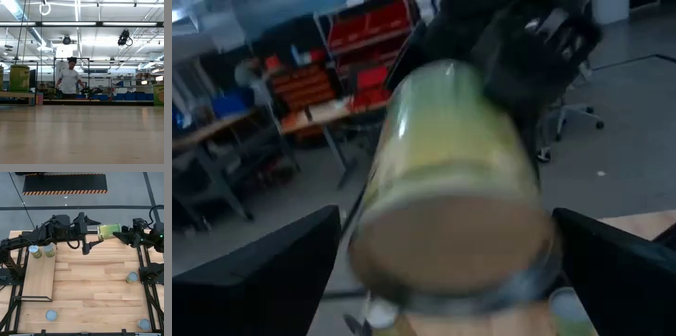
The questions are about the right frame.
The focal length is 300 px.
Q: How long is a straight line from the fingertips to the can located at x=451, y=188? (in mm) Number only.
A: 28
